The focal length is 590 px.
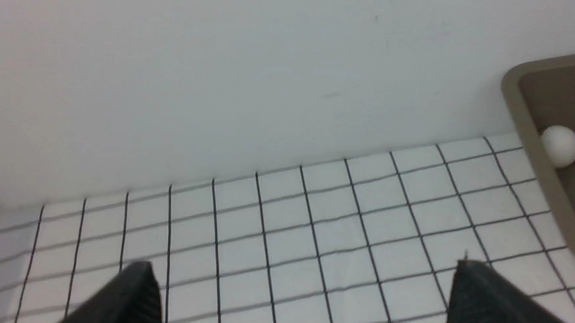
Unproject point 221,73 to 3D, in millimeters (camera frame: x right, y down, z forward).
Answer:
(-61, -82, 545)

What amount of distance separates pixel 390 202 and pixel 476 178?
0.09m

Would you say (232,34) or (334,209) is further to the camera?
(334,209)

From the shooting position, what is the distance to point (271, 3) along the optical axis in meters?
0.49

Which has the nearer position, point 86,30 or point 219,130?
point 86,30

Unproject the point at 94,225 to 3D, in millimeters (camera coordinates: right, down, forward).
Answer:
(-206, 68, 636)

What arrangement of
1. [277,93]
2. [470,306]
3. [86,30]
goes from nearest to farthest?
1. [470,306]
2. [86,30]
3. [277,93]

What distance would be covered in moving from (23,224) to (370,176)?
38.3cm

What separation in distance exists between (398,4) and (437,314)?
0.26m

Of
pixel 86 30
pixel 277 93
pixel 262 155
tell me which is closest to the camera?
pixel 86 30

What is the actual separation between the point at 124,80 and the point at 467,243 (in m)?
0.35

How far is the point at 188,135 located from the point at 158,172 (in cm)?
6.6

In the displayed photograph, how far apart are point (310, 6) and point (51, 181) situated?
34.7 cm

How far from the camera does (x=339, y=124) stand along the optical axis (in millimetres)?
600

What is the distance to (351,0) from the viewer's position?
1.621 ft

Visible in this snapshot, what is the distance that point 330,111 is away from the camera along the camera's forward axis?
1.923ft

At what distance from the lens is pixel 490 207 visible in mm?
559

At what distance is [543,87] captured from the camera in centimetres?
53.6

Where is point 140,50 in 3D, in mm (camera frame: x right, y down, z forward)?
(-129, -98, 523)

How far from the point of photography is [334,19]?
50.7 cm

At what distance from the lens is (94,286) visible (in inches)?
22.84

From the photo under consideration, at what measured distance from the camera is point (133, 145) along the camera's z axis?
0.61 metres

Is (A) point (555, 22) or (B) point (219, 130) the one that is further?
(B) point (219, 130)
